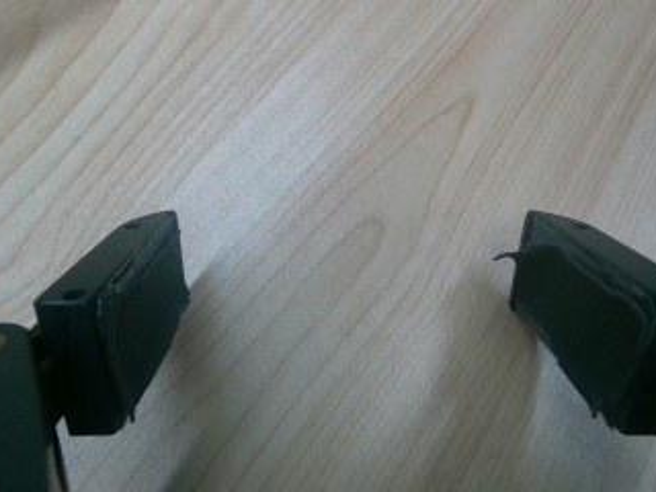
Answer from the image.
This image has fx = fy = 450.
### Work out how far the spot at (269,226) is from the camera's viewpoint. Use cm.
It's 11.0 centimetres away.

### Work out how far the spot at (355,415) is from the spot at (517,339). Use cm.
~4.0 centimetres

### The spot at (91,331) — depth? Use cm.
6.0 centimetres.

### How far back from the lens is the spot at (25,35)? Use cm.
Depth: 13.7 centimetres.

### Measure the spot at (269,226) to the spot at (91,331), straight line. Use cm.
Just about 5.6 centimetres.

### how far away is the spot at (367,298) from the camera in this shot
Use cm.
The camera is 10.3 centimetres from the spot at (367,298).

